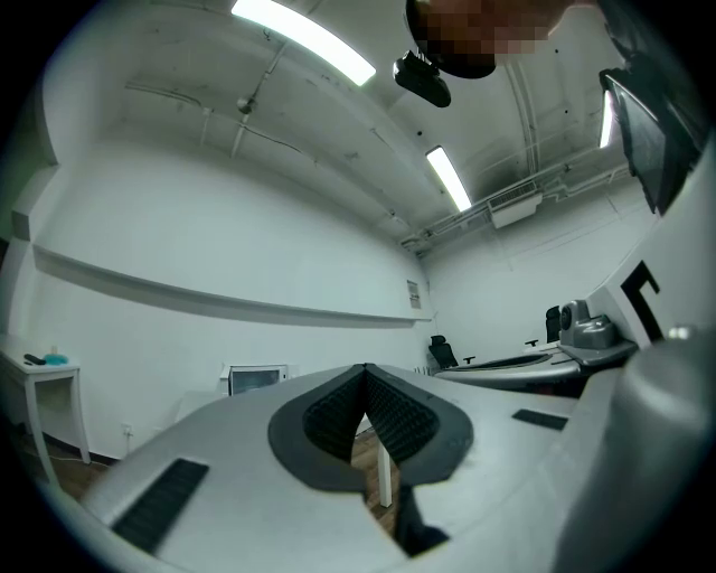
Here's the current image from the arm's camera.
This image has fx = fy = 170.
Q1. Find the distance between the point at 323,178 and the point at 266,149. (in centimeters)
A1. The estimated distance from the point at 266,149 to the point at 323,178 is 75.2 centimeters.

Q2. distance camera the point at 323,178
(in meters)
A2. In camera coordinates, the point at 323,178 has a depth of 1.879 meters.

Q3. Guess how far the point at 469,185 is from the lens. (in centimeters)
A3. The point at 469,185 is at a depth of 215.7 centimeters.

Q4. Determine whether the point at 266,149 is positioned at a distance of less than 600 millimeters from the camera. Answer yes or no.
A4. No

